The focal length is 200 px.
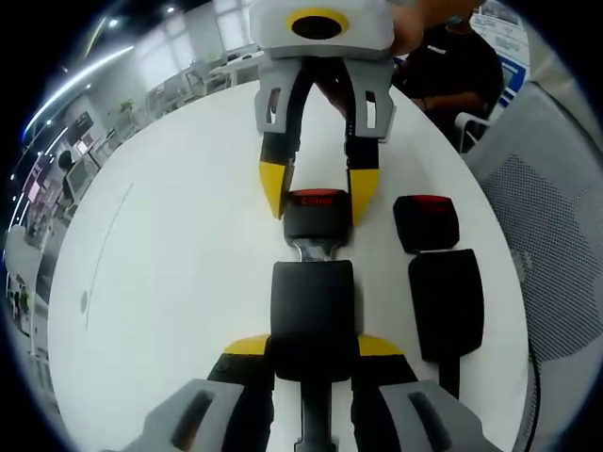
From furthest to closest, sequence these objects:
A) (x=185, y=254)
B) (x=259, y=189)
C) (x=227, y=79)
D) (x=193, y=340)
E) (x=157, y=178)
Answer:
(x=227, y=79)
(x=157, y=178)
(x=259, y=189)
(x=185, y=254)
(x=193, y=340)

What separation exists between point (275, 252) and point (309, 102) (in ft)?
0.98

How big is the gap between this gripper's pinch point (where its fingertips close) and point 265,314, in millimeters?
41

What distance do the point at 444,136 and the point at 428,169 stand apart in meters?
0.11

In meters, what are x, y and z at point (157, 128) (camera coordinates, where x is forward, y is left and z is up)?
(0.420, 0.480, 0.350)

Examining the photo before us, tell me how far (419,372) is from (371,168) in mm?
150

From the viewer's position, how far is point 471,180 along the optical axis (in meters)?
0.18

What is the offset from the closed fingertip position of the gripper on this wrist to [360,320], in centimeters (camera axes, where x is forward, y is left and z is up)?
(1.1, -3.1, 0.3)

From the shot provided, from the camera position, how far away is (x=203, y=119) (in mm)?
345

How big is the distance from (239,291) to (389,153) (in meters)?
0.21

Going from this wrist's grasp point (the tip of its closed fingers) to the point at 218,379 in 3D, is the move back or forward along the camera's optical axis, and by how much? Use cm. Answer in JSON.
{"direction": "back", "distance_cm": 5.6}

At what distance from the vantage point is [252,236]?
0.550 ft

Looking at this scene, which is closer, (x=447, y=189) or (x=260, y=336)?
(x=260, y=336)

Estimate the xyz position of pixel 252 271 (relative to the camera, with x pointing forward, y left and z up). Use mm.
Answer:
(152, 45, -25)

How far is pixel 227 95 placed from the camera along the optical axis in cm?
42.5

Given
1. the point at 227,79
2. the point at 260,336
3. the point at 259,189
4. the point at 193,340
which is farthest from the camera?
the point at 227,79

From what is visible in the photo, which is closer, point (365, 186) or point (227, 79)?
point (365, 186)

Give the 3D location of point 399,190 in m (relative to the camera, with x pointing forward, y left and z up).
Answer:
(0.177, -0.086, 0.047)

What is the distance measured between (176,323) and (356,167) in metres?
0.19

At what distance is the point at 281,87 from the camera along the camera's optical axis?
0.12 m

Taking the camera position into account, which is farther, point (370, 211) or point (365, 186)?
point (370, 211)

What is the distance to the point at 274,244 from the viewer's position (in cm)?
16.2

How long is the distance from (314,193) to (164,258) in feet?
0.54

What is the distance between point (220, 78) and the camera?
1.79m

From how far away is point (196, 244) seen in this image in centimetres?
17.0

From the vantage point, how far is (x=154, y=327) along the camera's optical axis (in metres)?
0.13

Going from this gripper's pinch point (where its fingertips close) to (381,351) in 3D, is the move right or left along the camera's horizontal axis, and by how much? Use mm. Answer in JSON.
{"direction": "right", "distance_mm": 31}
